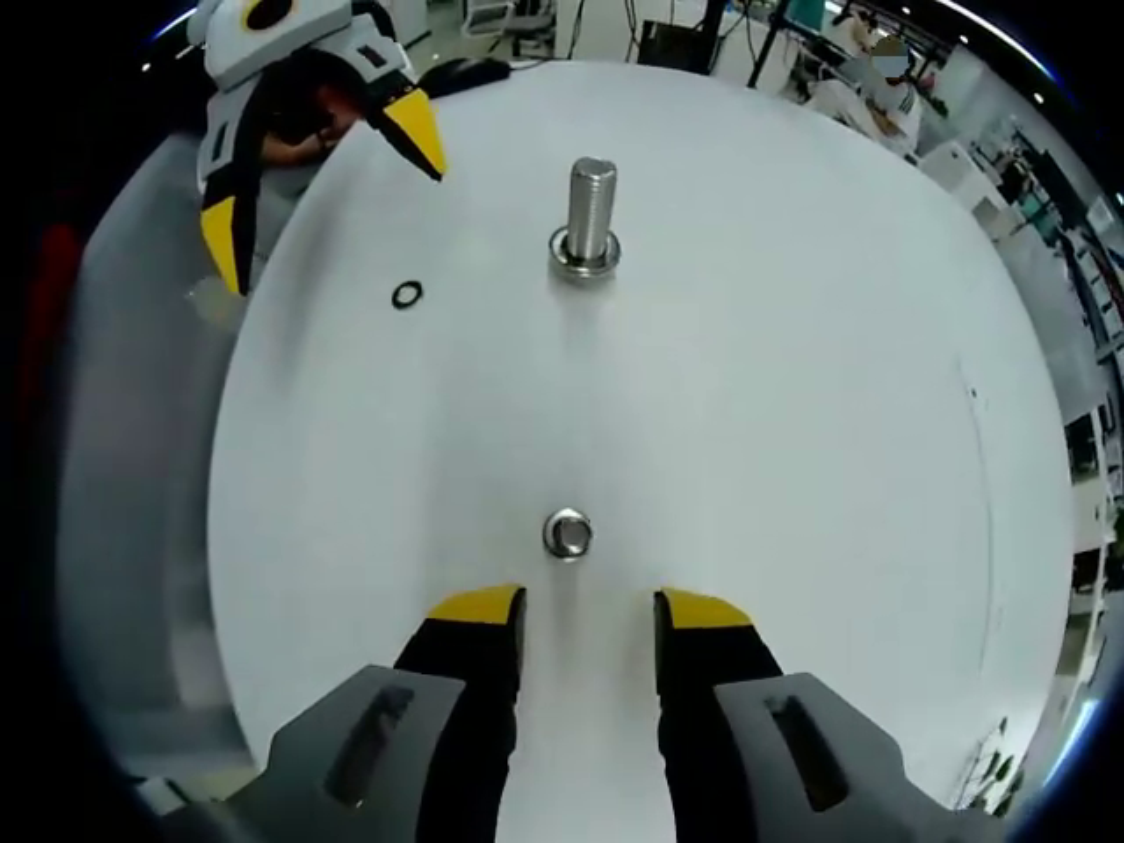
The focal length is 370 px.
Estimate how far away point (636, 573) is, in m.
0.145
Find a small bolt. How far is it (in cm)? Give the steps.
Location: (568, 533)
Opposite edges: (568, 508), (568, 559)
Span in pixels = 559 - 508 = 51 px
True span ≈ 2.1 cm
Distance from the camera = focal length * true span / span in pixels = 370 * 2.1 / 51 = 15.2 cm
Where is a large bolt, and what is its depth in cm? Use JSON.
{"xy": [590, 216], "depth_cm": 14.3}
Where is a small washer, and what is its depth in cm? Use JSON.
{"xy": [410, 295], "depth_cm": 17.8}
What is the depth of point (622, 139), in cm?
23.0
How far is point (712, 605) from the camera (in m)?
0.087
